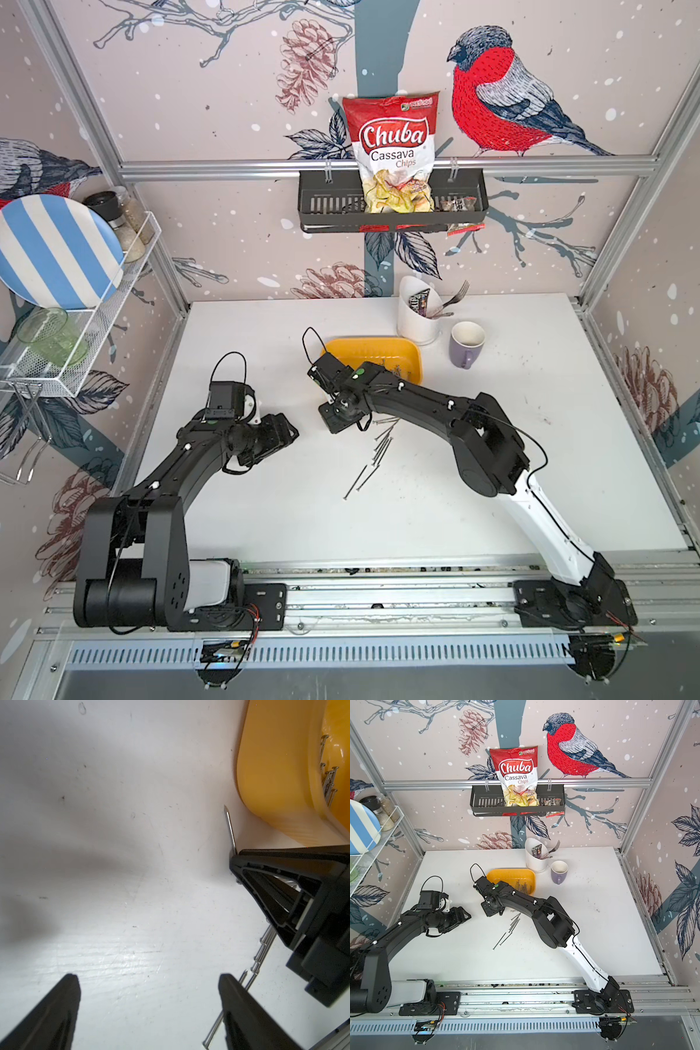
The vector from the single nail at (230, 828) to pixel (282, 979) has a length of 24.1 cm.
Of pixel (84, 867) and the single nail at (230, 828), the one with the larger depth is the single nail at (230, 828).
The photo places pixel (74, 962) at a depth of 11.8 cm.
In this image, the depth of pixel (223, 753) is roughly 16.9 cm.
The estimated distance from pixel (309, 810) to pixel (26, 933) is 19.7 cm.
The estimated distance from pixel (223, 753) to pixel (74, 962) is 18.7 cm.
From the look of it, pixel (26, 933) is 10.0 cm from the camera.
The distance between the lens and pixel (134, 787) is 12.6 cm.
